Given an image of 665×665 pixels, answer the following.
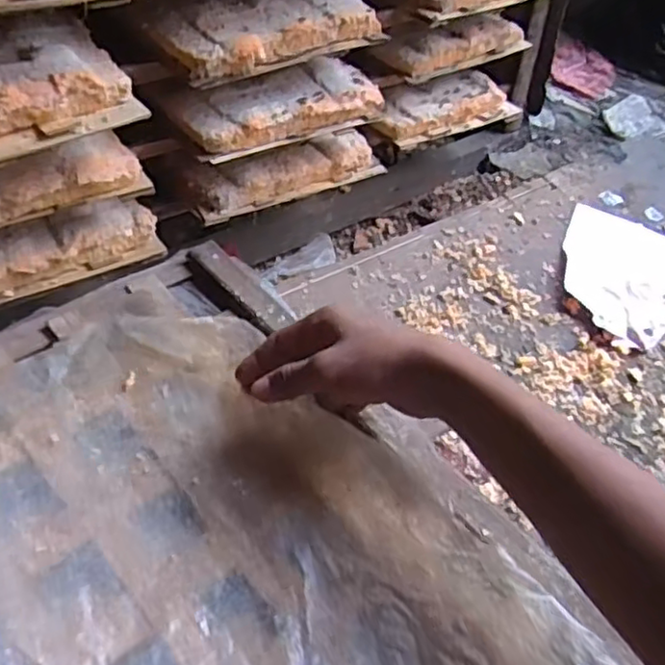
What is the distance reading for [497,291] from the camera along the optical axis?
841mm

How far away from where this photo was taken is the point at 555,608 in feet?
1.322

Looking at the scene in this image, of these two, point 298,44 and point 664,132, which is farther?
point 664,132

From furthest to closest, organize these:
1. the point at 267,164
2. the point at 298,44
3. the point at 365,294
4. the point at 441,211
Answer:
1. the point at 441,211
2. the point at 365,294
3. the point at 267,164
4. the point at 298,44

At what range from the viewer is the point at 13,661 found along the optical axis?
1.213 ft

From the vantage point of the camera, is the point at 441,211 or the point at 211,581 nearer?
the point at 211,581

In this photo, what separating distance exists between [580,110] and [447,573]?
1008mm

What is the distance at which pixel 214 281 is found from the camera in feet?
1.900

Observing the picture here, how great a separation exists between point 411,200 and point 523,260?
0.184 meters

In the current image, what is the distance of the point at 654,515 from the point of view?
312 mm

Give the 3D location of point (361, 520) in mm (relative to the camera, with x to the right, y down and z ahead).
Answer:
(19, 120, 444)

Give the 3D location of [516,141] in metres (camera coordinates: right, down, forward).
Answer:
(0.290, -0.301, 1.043)

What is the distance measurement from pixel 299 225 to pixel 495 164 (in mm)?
355

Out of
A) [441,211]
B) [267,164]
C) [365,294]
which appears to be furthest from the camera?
[441,211]

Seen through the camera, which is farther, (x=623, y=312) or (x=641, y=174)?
(x=641, y=174)

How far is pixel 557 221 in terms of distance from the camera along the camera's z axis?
37.35 inches

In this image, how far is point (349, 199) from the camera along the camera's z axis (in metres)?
0.891

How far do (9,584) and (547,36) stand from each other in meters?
0.918

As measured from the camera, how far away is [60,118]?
0.503 m

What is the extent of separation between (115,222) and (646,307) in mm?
639

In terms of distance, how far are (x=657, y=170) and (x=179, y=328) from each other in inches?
35.68

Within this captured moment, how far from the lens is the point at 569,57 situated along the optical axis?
4.353ft

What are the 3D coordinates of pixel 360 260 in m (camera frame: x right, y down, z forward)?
(0.035, -0.091, 0.838)
